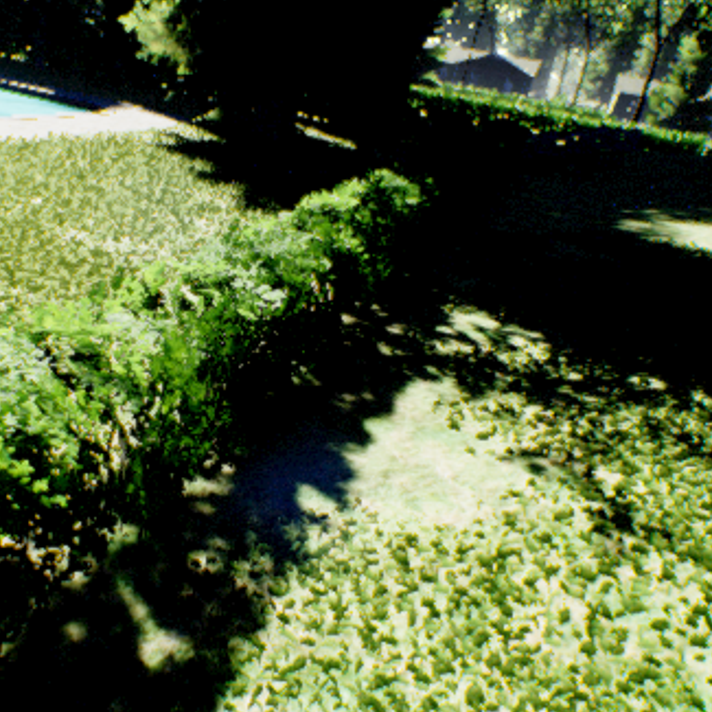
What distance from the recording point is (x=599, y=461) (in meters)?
7.92

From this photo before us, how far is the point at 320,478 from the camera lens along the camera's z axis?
6.79 meters

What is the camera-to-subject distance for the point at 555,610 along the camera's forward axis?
558 cm

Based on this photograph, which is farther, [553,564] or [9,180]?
[9,180]

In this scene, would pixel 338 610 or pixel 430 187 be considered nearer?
pixel 338 610

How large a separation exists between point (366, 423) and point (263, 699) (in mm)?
4049

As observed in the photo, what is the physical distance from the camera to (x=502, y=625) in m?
5.19

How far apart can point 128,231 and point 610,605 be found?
10.3 meters

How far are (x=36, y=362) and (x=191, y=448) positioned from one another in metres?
1.97

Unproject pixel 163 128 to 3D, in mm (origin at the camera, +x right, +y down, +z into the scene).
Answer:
(-7479, -8832, 26029)

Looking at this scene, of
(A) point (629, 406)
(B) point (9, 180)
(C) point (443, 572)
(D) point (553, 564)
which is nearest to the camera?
(C) point (443, 572)

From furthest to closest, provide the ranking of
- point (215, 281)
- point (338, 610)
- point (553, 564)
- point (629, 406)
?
point (629, 406) > point (215, 281) > point (553, 564) > point (338, 610)

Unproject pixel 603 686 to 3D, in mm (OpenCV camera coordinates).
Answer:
(1536, 2129, 4973)

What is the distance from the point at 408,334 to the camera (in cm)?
1120

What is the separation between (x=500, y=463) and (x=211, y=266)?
367 centimetres

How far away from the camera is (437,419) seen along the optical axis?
8.55 m

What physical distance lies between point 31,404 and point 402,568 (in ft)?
10.6

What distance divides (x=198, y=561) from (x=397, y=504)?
2.07 m

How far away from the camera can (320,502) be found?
6.41 m

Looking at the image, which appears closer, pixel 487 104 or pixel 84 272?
pixel 84 272

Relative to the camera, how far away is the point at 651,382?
10.7 metres

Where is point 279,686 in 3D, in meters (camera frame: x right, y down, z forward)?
(-0.50, 2.07, 4.44)

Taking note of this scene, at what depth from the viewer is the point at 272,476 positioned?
21.8 feet
